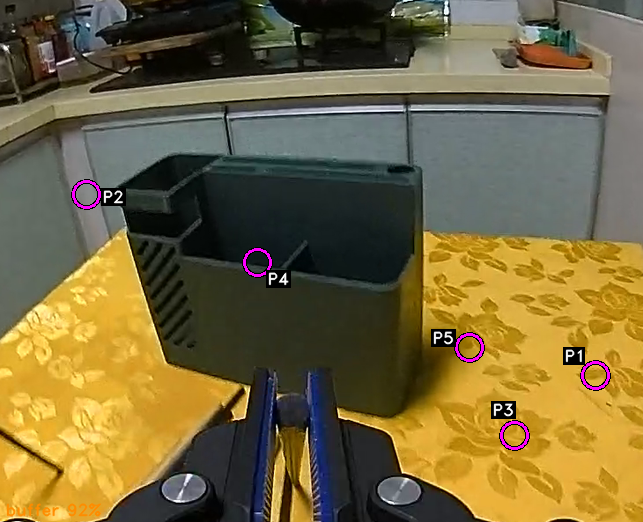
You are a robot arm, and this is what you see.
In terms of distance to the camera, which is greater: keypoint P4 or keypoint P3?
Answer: Keypoint P4.
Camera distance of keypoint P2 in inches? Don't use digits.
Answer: Forty-nine inches.
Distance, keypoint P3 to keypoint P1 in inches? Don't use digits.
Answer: Four inches.
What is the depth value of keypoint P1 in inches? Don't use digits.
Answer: Fifteen inches.
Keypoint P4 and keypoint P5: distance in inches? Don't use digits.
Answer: Seven inches.
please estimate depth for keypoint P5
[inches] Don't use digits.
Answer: Seventeen inches.
